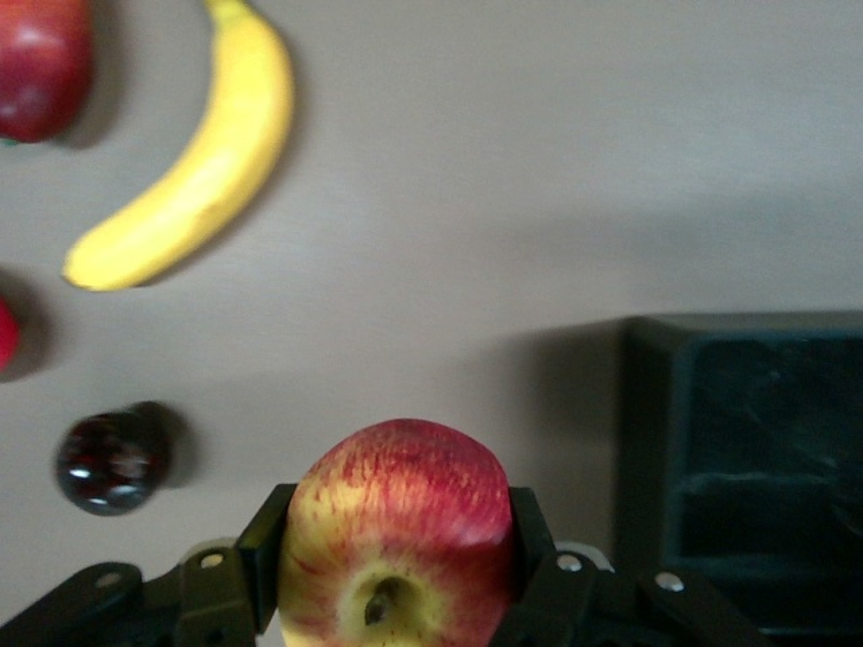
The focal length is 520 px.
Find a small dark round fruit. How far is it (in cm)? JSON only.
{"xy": [112, 458], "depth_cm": 29.4}
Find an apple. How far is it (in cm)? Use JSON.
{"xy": [398, 531], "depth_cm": 12.4}
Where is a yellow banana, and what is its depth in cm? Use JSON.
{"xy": [204, 162], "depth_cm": 27.3}
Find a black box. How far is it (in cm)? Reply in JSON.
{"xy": [755, 458], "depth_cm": 33.4}
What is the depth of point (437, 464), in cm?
13.6
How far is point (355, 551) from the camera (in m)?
0.123
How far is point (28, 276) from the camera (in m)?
0.325
